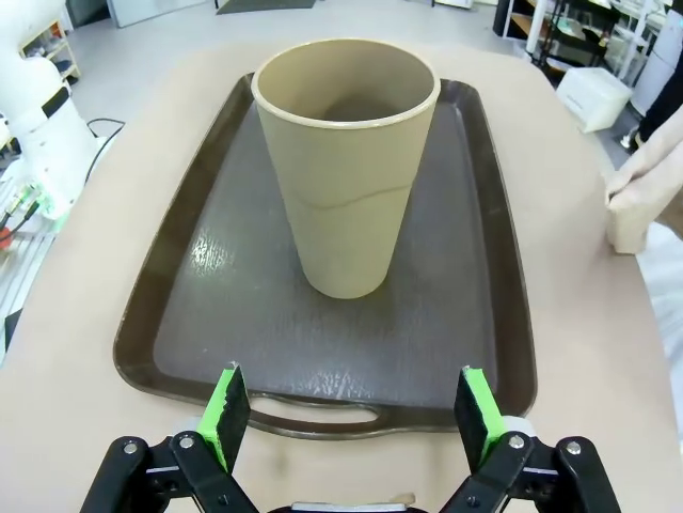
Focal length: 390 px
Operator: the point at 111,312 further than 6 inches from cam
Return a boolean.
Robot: true
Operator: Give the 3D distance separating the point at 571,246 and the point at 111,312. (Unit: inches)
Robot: 16.0
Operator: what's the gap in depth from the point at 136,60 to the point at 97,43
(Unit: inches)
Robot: 15.9
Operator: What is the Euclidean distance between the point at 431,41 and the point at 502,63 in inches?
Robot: 92.7
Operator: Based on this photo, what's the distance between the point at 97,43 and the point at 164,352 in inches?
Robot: 163.6
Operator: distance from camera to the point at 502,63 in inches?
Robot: 20.1
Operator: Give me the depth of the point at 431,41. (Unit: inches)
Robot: 95.8
